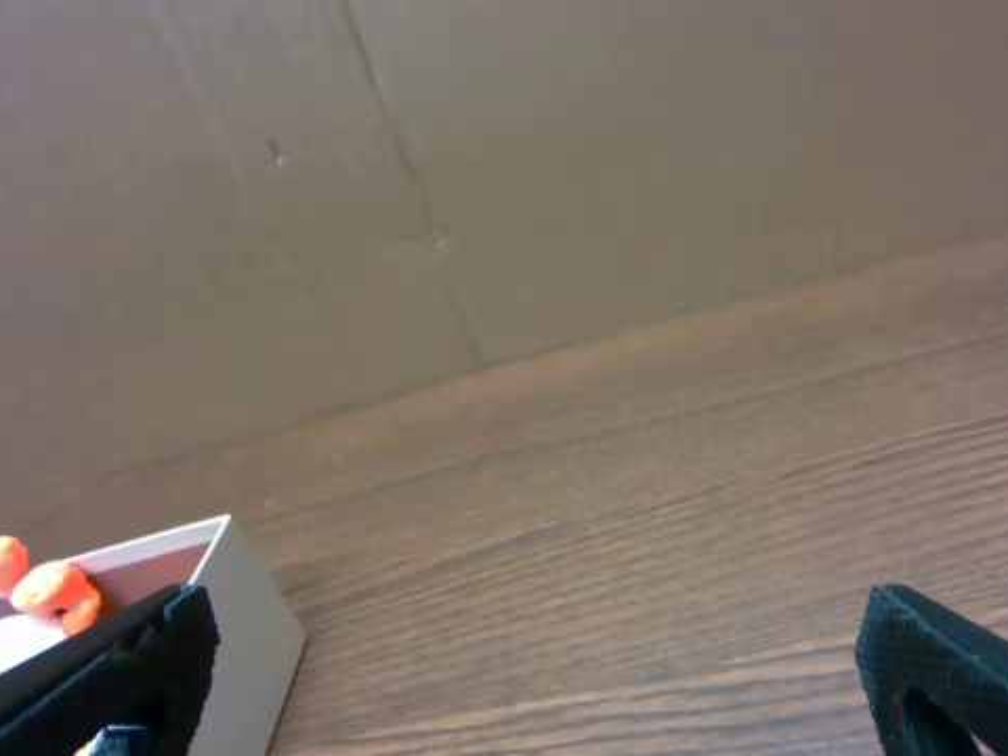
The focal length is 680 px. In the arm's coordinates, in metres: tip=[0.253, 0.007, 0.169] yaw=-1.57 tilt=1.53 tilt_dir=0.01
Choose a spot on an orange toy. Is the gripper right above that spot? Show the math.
Orange toy: at (51, 589)
Where the gripper would land: below the image
Error right in the image ≈ -0.281 m
Error up in the image ≈ 0.182 m
Image right, in the arm's axes = (cos(yaw), sin(yaw)) = (cos(-1.57), sin(-1.57)) = (0.001, -1.000)
Image up, in the arm's axes = (-sin(yaw), cos(yaw)) = (1.000, 0.001)
Move = error right * image right + error up * image up = -0.281 * (0.001, -1.000) + 0.182 * (1.000, 0.001) = (0.182, 0.281) m
Target = tip + move = (0.253, 0.007) + (0.182, 0.281) = (0.435, 0.288) m
Distance to move = sqrt(0.182^2 + 0.281^2) = 0.335 m
Lined up (within 0.02 m)? 0.335 >= 0.02, so no
